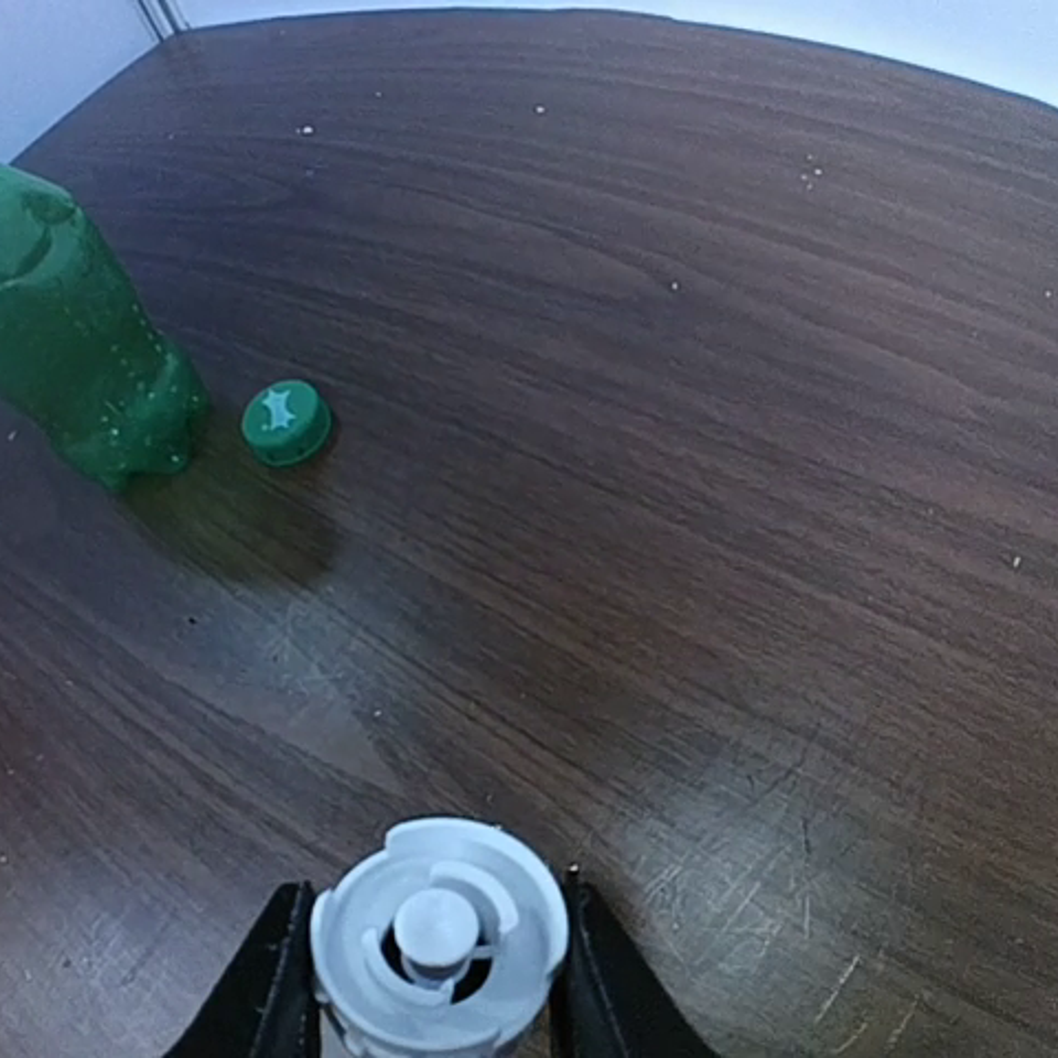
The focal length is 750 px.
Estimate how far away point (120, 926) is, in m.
0.184
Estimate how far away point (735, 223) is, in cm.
25.9
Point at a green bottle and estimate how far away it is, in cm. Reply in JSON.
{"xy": [18, 276], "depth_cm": 18.7}
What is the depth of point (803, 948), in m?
0.138
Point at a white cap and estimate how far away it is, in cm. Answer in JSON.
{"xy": [439, 937], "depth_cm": 7.7}
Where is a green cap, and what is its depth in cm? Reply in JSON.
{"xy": [287, 419], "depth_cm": 24.8}
